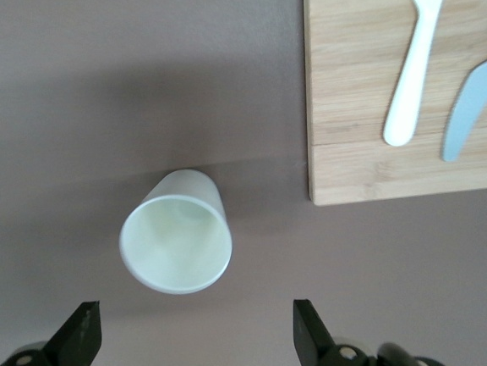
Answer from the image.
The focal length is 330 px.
Query: If the photo were rotated 180 degrees, which side would the wooden cutting board seen at <360, 23> end up on, right or left? Return JSON.
Result: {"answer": "left"}
Query: Would a gripper nudging the wooden cutting board seen at <360, 23> straight to the image's vertical midline push it left or right? Return JSON.
Result: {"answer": "left"}
